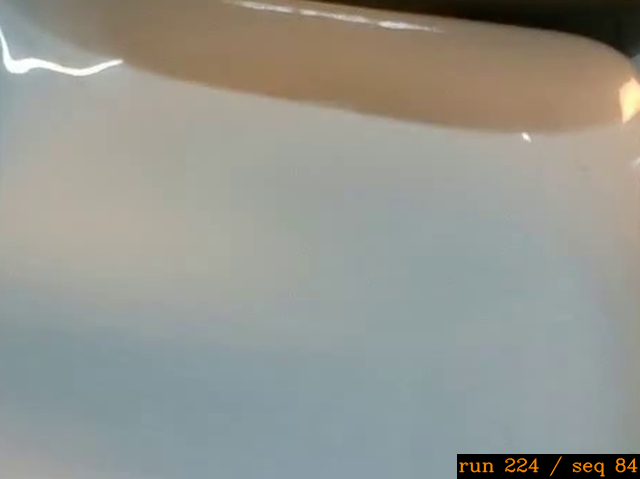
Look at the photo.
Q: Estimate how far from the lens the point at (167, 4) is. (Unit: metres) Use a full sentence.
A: Relative to the camera, the point at (167, 4) sits at a depth of 0.428 m.
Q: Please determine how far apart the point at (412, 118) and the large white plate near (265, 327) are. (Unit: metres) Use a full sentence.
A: The vector from the point at (412, 118) to the large white plate near (265, 327) has a length of 0.096 m.
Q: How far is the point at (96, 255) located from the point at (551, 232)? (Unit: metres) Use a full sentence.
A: The actual distance between the point at (96, 255) and the point at (551, 232) is close to 0.147 m.
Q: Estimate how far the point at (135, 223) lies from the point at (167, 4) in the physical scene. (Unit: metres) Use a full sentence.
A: From the point at (167, 4) to the point at (135, 223) it is 0.078 m.
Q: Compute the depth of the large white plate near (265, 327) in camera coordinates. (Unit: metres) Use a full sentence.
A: Along the camera's viewing axis, the large white plate near (265, 327) is 0.391 m out.
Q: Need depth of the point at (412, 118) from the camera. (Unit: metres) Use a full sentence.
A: Judging by eye, the point at (412, 118) is 0.438 m from the camera.
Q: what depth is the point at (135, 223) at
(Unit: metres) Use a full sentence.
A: From where the picture was taken, the point at (135, 223) is about 0.404 m away.
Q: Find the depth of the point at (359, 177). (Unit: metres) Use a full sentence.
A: Looking through the camera, the point at (359, 177) is about 0.424 m away.
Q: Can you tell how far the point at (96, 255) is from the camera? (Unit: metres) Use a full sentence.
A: From the viewpoint of this photo, the point at (96, 255) is 0.397 m away.
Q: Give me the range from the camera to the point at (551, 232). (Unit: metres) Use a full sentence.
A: The picture puts the point at (551, 232) at a depth of 0.421 m.
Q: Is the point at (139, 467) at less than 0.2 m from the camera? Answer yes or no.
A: no
